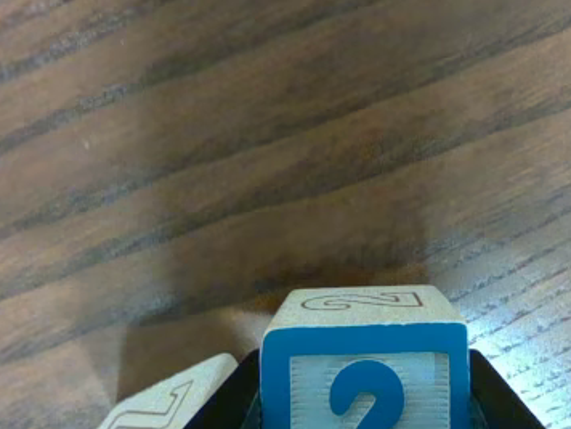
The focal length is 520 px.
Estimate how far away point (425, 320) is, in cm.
8.0
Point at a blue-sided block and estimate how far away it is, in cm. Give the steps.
Location: (366, 388)
Edge pixels: (262, 384), (469, 384)
Apparent size = 469 - 262 = 207 px
Physical size ≈ 3.1 cm
Depth = focal length · physical size / apparent size = 520 · 3.1 / 207 = 7.8 cm
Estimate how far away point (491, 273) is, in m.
0.11
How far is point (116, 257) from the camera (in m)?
0.11
